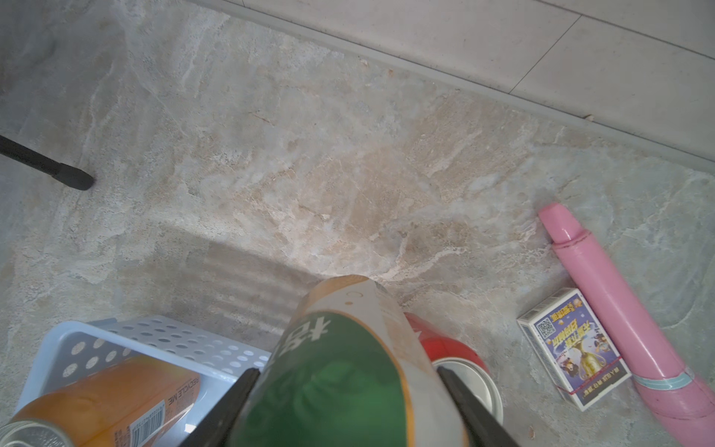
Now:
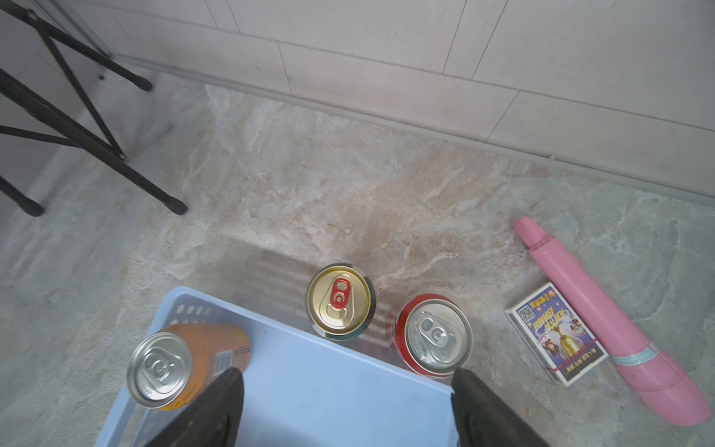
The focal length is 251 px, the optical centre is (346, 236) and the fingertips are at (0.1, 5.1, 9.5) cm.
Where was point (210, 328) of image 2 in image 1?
[124, 378]
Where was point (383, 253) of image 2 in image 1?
[372, 247]
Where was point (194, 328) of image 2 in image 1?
[89, 393]
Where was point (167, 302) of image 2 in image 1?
[52, 345]
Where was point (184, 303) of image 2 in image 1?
[84, 340]
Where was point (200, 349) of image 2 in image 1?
[96, 432]
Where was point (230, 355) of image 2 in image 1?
[160, 410]
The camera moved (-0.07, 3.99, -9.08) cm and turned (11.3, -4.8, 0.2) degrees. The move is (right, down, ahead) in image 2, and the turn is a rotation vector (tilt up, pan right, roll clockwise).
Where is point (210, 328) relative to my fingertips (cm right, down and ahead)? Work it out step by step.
In image 1: (124, 378)
Lens distortion: small
With the camera's turn undone = (124, 378) rotated by (-11.3, 4.8, -0.2) degrees = (132, 439)
Parallax in y = 439 - 328 = 111 px
Pixels from centre = 439 - 236 = 203 px
Depth = (focal length × move down - pixels from centre × move ahead) / parallax = (251 × 3.99 - 203 × (-9.08)) / 111 = (1001.49 - (-1843.24)) / 111 = 2844.73 / 111 = 25.6 cm
Right of the camera ≈ -13.9 cm
Down from the camera ≈ 8.7 cm
Offset = (right, down, depth) - fingertips = (-13.9, 8.7, 25.6) - (0.1, 5.1, 9.5) = (-14.0, 3.6, 16.1) cm
Between the fingers? no
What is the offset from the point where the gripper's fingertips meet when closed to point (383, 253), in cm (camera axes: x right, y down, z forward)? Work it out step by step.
In image 1: (372, 247)
Lens distortion: small
With the camera's turn undone = (372, 247) rotated by (-11.3, 4.8, -0.2) degrees = (395, 298)
Parallax in y = 298 - 253 = 45 px
Pixels from centre = 298 - 236 = 62 px
Depth = (focal length × move down - pixels from centre × move ahead) / parallax = (251 × 3.99 - 62 × (-9.08)) / 45 = (1001.49 - (-562.96)) / 45 = 1564.45 / 45 = 34.8 cm
Right of the camera ≈ 5.0 cm
Down from the camera ≈ 2.2 cm
Offset = (right, down, depth) - fingertips = (5.0, 2.2, 34.8) - (0.1, 5.1, 9.5) = (4.9, -2.9, 25.3) cm
Between the fingers? no
